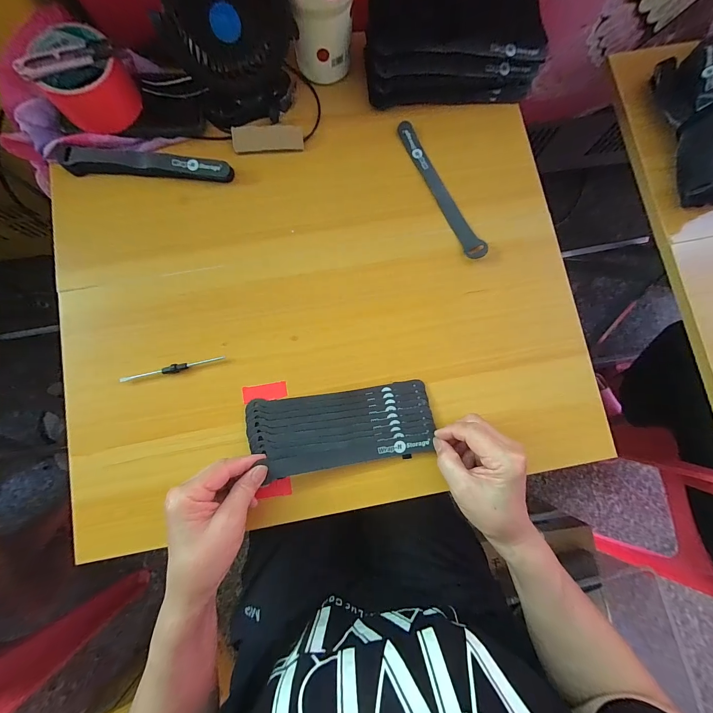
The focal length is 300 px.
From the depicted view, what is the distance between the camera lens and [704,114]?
0.384 meters

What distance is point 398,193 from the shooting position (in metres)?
0.383

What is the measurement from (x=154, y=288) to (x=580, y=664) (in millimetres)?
562

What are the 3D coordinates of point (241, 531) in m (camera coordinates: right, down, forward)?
(-0.101, 0.155, 0.269)

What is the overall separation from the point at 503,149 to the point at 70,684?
153.1 cm

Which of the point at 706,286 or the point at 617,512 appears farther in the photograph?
the point at 617,512

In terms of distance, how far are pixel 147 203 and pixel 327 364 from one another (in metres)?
0.281

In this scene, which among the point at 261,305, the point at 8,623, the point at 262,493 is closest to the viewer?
the point at 262,493

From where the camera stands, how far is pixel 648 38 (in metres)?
0.475

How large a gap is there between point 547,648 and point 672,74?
0.704 metres

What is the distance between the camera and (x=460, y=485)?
10.94 inches

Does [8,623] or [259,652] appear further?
[8,623]

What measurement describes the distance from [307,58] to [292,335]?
1.095ft

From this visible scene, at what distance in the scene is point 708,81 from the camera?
0.379 metres

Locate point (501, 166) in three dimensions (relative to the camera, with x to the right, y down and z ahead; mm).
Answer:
(178, -233, 374)

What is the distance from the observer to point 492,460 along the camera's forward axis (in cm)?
26.8

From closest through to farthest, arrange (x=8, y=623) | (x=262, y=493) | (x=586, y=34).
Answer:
(x=262, y=493) < (x=586, y=34) < (x=8, y=623)

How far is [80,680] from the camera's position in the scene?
2.712 feet

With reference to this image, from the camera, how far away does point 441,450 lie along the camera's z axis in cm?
31.1

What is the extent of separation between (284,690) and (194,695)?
0.303 ft

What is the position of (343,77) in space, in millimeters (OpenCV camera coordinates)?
(-17, -363, 396)

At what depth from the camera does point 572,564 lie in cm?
71.9

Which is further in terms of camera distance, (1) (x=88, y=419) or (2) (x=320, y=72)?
(2) (x=320, y=72)
